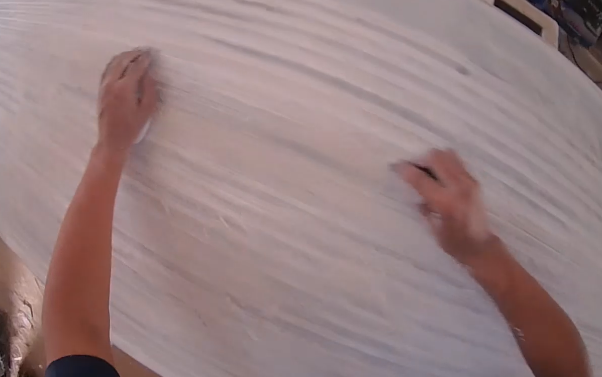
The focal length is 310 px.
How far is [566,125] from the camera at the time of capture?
0.315 metres

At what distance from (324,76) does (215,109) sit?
140 millimetres

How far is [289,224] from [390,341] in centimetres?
20.6

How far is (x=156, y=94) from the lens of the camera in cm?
37.0

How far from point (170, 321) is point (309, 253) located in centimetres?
23.2

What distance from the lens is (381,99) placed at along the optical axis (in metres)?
0.349

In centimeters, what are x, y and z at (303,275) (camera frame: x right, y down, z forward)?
(0.3, 10.5, 36.7)

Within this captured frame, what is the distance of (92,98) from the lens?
0.397m

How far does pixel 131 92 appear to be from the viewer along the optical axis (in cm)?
33.6

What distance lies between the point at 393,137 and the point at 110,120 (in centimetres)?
34.5

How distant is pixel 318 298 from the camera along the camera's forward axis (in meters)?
0.366

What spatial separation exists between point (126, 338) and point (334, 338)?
329 millimetres

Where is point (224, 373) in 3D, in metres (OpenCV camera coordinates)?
(-0.111, 0.272, 0.387)

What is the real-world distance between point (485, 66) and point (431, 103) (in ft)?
0.344

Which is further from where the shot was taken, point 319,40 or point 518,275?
point 319,40

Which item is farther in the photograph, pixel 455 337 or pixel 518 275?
pixel 455 337

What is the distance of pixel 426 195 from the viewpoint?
29.9 centimetres

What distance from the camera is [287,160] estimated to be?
360mm

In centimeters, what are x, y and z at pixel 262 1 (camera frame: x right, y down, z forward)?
(-5.0, -25.0, 35.7)

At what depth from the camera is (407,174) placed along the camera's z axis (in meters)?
0.319

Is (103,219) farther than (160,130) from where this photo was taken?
No
